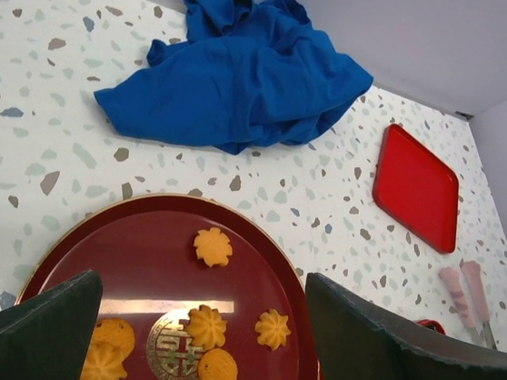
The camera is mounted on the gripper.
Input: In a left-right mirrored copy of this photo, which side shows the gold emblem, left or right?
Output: right
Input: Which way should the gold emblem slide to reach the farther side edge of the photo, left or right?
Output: right
